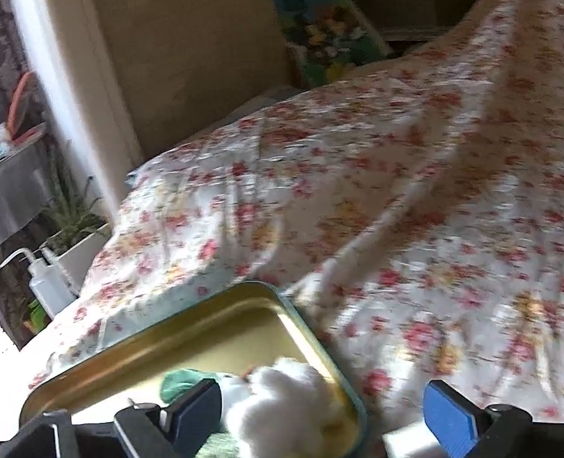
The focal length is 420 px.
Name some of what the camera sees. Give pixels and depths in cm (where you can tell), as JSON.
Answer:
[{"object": "tin", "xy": [203, 324], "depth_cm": 41.3}, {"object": "green plush", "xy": [180, 380]}, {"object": "white fluffy toy", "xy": [282, 413], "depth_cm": 26.1}]

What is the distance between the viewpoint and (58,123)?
30.23 inches

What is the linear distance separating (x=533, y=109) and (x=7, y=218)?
1.023 metres

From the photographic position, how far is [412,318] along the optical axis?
1.165 feet

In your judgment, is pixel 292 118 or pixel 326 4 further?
pixel 326 4

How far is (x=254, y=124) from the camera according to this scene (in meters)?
0.571

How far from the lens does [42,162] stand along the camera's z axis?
0.883 meters

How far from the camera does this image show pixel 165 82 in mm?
625

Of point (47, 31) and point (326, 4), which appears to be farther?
point (326, 4)

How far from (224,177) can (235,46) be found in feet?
1.138

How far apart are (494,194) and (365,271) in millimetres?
201

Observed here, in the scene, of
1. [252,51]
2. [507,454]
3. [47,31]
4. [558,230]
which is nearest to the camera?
[507,454]

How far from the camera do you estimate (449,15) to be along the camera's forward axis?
1076mm

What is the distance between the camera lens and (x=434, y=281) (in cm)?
37.9

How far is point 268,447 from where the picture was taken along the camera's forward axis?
0.785 ft

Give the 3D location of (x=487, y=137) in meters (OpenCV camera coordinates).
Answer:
(0.285, -0.137, 0.532)

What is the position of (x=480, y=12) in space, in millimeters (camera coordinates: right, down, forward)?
(419, -500, 762)

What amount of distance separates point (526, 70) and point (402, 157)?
0.360m
